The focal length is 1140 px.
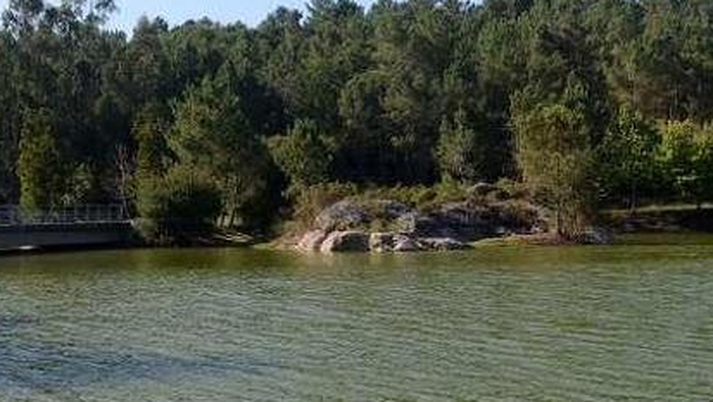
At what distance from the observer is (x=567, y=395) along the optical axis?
22091 millimetres

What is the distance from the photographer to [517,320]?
34.1 metres

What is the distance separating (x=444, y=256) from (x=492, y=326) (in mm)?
37089

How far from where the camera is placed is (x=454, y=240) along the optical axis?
7808 cm

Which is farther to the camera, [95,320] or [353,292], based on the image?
[353,292]

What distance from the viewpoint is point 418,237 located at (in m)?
78.4

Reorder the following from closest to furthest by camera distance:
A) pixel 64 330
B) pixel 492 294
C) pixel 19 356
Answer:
1. pixel 19 356
2. pixel 64 330
3. pixel 492 294

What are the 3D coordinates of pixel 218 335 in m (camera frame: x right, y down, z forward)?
(-3.91, 3.82, 32.31)

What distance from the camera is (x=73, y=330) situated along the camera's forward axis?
3449 centimetres

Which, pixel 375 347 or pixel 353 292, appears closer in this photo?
pixel 375 347

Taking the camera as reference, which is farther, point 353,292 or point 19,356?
point 353,292

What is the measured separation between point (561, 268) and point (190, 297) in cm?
1995

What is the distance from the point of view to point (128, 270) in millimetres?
62232

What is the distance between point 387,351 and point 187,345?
5574mm

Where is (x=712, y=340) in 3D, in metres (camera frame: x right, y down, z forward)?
(8.93, 3.52, 29.07)

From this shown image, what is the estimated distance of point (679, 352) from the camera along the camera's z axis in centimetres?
2717

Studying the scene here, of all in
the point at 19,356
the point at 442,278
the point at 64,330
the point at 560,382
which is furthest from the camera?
the point at 442,278

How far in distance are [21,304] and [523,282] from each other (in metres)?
20.3

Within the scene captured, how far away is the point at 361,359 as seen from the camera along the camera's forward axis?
2720 centimetres

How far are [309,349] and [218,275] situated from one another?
28.0 meters

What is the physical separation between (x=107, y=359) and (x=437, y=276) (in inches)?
1030

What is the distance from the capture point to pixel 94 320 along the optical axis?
37335 millimetres

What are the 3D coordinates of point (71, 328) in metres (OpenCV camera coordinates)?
(-8.76, 3.93, 34.96)
